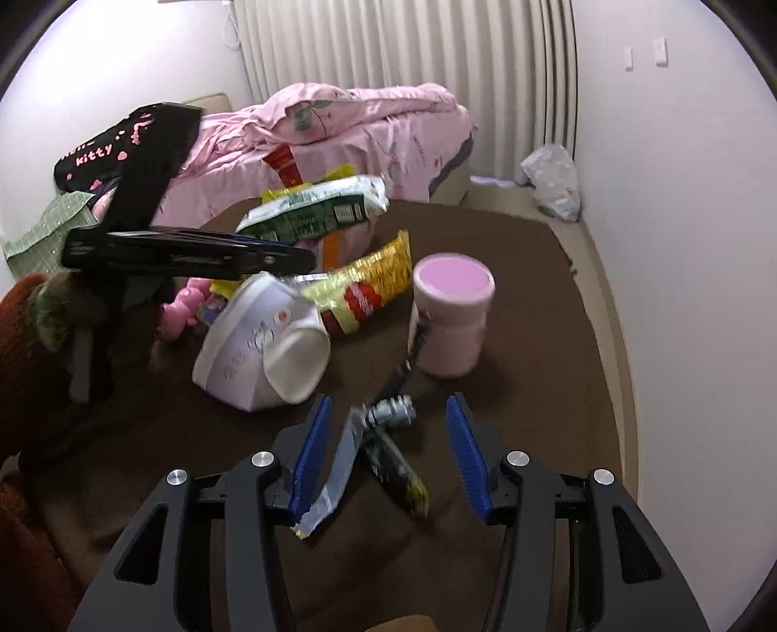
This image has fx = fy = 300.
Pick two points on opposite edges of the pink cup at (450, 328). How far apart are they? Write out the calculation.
True span ≈ 8.3 cm
Endpoints: (447, 377), (456, 253)
Span in the image = √((456 − 447)² + (377 − 253)²) = 124 px
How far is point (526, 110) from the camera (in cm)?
150.1
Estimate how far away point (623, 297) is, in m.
0.81
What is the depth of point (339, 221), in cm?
26.2
